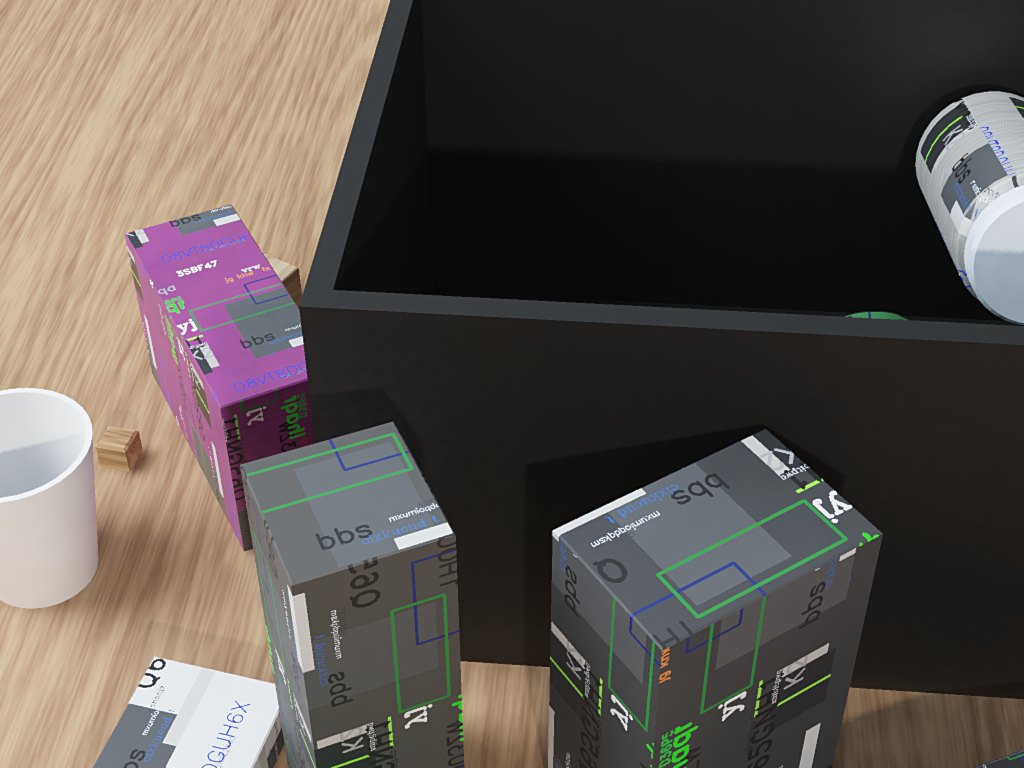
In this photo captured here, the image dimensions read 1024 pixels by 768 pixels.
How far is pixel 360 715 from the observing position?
637 millimetres

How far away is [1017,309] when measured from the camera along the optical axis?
76.8cm

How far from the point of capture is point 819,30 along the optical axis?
869mm

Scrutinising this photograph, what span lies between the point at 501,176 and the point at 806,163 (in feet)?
0.581

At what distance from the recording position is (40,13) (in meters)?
1.286

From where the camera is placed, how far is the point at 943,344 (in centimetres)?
63.8

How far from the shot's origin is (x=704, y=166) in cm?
93.3

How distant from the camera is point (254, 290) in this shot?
0.849 metres

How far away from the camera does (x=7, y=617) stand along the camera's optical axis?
32.16 inches

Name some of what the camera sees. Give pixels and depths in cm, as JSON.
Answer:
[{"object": "block", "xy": [119, 448], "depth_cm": 88.4}]

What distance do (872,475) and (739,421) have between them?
0.212 feet

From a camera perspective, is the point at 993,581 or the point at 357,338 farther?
the point at 993,581

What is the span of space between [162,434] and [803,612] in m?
0.433

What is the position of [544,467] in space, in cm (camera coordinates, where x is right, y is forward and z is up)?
(1.4, 70.2, -3.6)

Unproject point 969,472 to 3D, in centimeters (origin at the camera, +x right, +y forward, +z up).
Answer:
(19.4, 68.2, -3.7)

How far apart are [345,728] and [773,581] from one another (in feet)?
0.587

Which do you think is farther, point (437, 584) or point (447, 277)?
point (447, 277)

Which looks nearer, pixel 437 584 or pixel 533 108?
pixel 437 584
